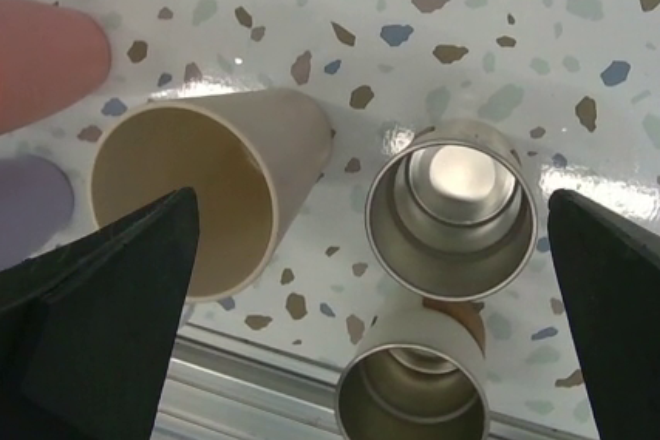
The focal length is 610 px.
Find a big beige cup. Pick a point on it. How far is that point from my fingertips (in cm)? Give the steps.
Where the fingertips would meet: at (371, 204), depth ≈ 14.9 cm
Big beige cup: at (252, 148), depth ≈ 23.5 cm
Ahead = object depth − fingertip depth = 23.5 − 14.9 = 8.6 cm
Right of the fingertips ≈ -4.7 cm
Down from the fingertips ≈ -1.1 cm
Distance = √(ahead² + right² + down²) = √(8.6² + (-4.7)² + (-1.1)²) = 9.9 cm
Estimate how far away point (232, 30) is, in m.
0.365
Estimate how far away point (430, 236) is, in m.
0.337
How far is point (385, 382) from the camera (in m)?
0.360
